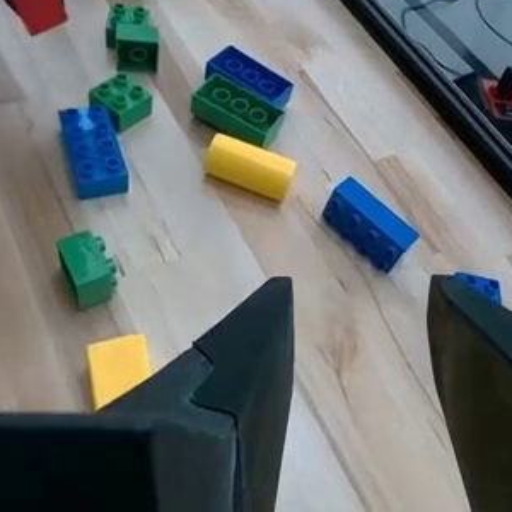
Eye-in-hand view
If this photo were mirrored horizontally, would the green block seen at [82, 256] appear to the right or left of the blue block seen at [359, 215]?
right

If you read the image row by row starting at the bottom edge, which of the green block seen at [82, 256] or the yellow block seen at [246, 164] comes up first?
the green block

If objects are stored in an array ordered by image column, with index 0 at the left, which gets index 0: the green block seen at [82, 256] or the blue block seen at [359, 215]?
the green block

